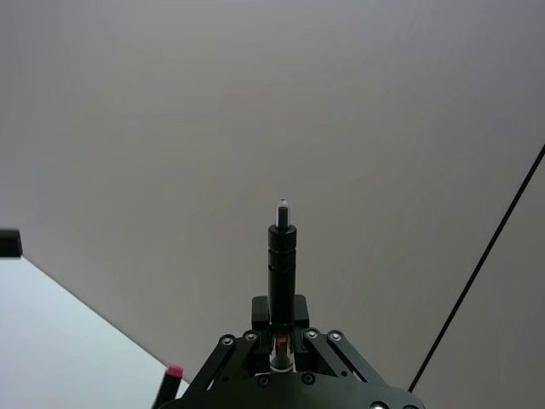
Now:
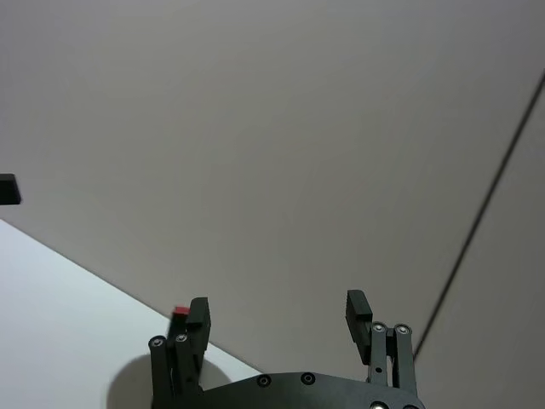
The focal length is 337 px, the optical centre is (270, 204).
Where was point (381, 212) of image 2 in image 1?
[368, 276]
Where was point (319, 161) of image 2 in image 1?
[313, 219]
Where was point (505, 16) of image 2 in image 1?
[495, 112]
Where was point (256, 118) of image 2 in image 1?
[256, 170]
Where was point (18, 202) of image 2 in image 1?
[19, 255]
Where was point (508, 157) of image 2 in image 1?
[492, 240]
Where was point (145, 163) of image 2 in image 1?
[143, 197]
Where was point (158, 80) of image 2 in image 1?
[165, 121]
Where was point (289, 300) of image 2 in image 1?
hidden
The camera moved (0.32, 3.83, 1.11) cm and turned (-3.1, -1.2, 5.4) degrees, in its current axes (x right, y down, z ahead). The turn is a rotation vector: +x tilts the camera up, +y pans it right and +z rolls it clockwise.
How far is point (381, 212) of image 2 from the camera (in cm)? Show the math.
Match in image 1: (368, 276)
Lens distortion: small
Corrected for the turn = (368, 276) rotated by (3.1, 1.2, -5.4) degrees = (380, 248)
Disparity in y = 248 - 212 = 36 px
Pixels from centre = 248 - 204 = 44 px
Depth = (focal length × move down - pixels from centre × move ahead) / disparity = (337 × 3.83 - 44 × 1.11) / 36 = (1290.71 - 48.84) / 36 = 1241.87 / 36 = 34.5 cm
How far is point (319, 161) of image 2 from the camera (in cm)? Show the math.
Match in image 1: (313, 219)
Lens distortion: small
Corrected for the turn = (313, 219) rotated by (3.1, 1.2, -5.4) degrees = (321, 196)
Disparity in y = 196 - 161 = 35 px
Pixels from centre = 196 - 204 = -8 px
Depth = (focal length × move down - pixels from centre × move ahead) / disparity = (337 × 3.83 - (-8) × 1.11) / 35 = (1290.71 - (-8.88)) / 35 = 1299.59 / 35 = 37.1 cm
